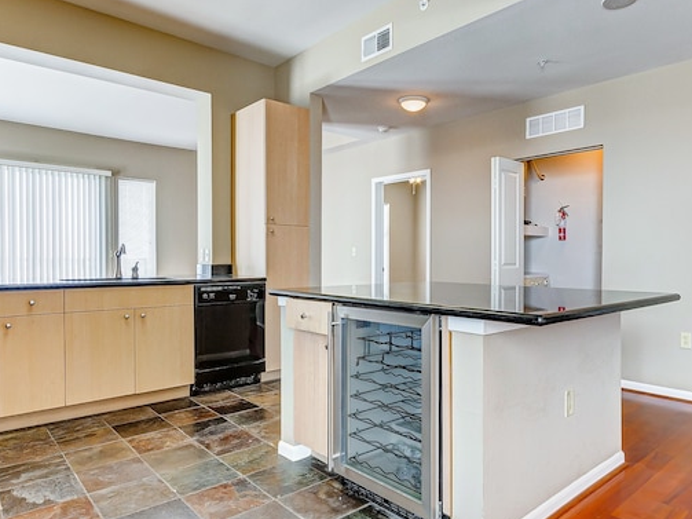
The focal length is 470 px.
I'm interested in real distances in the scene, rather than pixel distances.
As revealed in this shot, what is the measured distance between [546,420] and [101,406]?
2.91 meters

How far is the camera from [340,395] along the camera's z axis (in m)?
2.10

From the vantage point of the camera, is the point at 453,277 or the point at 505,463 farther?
the point at 453,277

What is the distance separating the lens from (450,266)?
521 cm

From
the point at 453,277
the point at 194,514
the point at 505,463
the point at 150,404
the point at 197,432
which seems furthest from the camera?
the point at 453,277

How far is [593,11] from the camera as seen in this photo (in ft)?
8.65

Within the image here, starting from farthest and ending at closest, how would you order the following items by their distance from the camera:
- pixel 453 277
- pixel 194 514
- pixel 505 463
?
pixel 453 277 > pixel 194 514 > pixel 505 463

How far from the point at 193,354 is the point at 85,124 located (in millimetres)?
3785

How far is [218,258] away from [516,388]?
3.12m

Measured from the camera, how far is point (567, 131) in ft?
13.4

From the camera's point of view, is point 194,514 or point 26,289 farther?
point 26,289

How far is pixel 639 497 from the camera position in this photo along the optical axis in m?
1.94

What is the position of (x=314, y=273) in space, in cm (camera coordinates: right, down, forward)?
(-28, 13, 429)

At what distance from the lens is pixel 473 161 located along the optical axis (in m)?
4.94

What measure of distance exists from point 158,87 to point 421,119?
8.54 feet

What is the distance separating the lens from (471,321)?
156 cm

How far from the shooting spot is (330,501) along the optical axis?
201 centimetres

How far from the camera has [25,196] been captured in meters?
5.80

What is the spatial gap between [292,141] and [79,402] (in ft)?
8.12

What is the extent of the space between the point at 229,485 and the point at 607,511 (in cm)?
165

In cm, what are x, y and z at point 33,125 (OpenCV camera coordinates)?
(-371, -159, 588)

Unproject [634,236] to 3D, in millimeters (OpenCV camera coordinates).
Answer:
(2370, -191, 3642)

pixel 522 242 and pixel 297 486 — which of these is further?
pixel 522 242
